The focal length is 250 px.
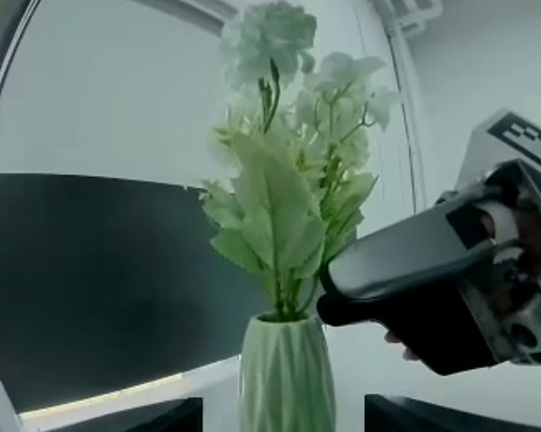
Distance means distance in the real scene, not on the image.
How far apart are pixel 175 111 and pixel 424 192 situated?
1391 mm

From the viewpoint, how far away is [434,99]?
165.0cm

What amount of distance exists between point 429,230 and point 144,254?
0.267 metres

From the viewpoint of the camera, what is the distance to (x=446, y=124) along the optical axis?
5.207ft

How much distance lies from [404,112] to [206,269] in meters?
1.712

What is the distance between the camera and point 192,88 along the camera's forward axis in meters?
0.658

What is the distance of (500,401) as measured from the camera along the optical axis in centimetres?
14.6

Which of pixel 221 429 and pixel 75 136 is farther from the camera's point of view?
pixel 75 136

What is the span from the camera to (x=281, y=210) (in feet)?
0.327

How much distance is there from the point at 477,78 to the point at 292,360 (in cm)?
230.2

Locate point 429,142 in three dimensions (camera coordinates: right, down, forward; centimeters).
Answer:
(107.4, -55.4, 156.5)

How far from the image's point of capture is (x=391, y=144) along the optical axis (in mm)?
1201

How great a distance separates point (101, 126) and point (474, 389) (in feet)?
2.493

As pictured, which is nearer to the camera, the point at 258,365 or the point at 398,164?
the point at 258,365

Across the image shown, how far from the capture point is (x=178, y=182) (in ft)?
1.947

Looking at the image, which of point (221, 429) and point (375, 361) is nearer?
point (221, 429)

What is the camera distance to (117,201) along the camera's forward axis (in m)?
0.252

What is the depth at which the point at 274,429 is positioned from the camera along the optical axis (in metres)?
0.082

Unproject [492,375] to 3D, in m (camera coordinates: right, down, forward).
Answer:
(0.277, 0.180, 0.197)

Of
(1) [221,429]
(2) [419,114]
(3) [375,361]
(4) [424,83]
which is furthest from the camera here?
(4) [424,83]

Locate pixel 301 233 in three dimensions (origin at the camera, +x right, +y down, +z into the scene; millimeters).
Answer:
(12, 7, 99)

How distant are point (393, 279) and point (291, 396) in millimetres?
70

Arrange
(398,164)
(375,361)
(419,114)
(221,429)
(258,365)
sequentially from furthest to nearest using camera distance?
(419,114)
(398,164)
(375,361)
(221,429)
(258,365)
